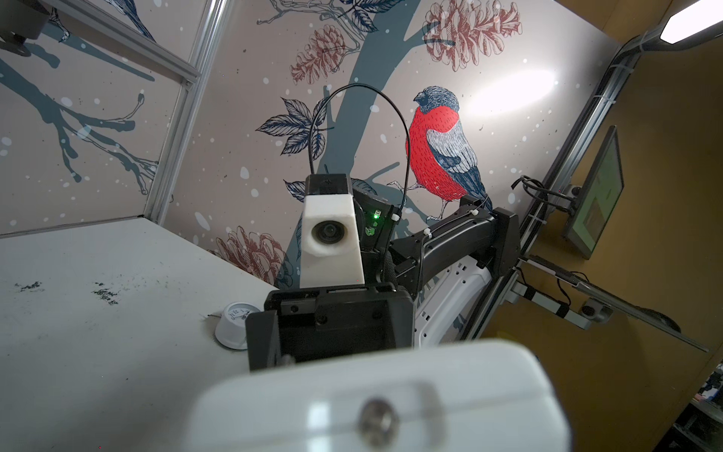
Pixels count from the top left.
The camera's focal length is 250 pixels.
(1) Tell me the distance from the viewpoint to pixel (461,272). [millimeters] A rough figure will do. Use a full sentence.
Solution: From the look of it, pixel (461,272) is 439 mm from the camera.
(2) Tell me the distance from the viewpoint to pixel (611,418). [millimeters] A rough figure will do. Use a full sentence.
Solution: From the look of it, pixel (611,418) is 733 mm from the camera.
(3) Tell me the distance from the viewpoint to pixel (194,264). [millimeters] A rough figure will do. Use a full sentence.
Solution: From the look of it, pixel (194,264) is 650 mm from the camera.
